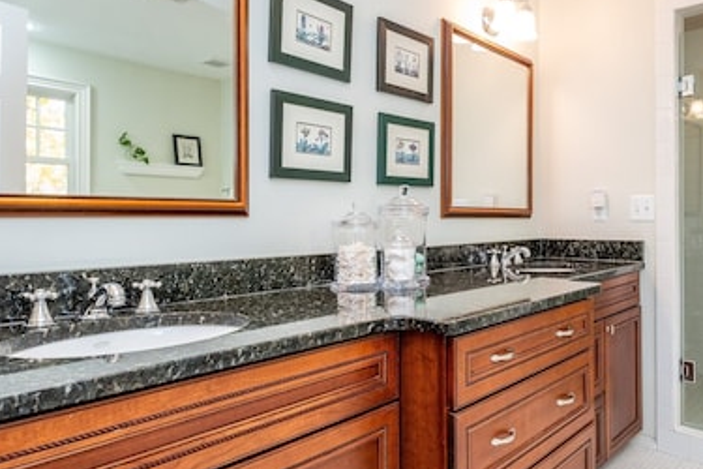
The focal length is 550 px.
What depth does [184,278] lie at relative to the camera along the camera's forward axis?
1.55 meters

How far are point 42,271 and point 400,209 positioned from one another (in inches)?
47.0

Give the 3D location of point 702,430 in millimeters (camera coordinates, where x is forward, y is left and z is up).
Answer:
(2417, -1659, -927)

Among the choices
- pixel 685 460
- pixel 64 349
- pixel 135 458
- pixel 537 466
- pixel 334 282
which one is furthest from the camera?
pixel 685 460

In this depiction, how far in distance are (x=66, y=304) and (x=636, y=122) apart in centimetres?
245

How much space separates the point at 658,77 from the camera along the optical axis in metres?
2.41

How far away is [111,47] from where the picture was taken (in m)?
1.45

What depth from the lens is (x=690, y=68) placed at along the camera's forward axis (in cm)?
274

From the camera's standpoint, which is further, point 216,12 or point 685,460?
point 685,460

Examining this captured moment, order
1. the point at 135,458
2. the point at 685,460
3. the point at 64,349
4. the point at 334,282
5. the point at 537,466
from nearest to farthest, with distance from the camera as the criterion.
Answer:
the point at 135,458 < the point at 64,349 < the point at 537,466 < the point at 334,282 < the point at 685,460

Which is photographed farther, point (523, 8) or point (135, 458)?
point (523, 8)

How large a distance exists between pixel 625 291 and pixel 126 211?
2.02 meters

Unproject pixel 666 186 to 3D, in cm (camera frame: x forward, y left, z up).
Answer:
(241, -150, 23)

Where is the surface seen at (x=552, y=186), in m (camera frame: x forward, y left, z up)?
(2.87, -1.11, 0.26)

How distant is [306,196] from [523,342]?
2.79 ft

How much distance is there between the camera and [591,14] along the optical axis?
2.68m

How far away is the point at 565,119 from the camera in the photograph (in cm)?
279

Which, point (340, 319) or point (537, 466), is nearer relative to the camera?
point (340, 319)

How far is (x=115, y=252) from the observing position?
1473 millimetres

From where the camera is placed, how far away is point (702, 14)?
246 cm

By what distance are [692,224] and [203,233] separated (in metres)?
2.48

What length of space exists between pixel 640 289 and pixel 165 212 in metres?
2.14

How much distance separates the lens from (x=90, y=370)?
0.88 meters
